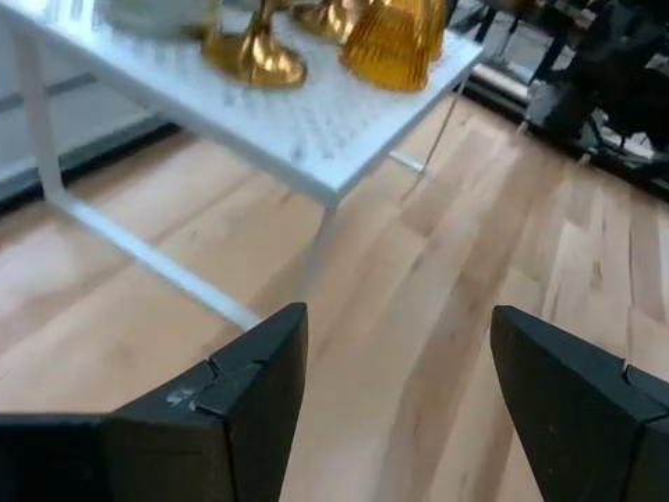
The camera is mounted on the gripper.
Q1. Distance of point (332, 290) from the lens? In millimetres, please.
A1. 390 mm

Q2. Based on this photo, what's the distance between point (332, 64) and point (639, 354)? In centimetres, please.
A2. 40.1 cm

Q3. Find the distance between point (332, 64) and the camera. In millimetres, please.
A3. 323 mm

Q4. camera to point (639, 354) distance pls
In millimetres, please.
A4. 429 mm

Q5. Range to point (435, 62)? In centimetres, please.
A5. 37.9 cm

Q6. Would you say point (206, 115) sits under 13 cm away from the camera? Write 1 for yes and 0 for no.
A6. 0

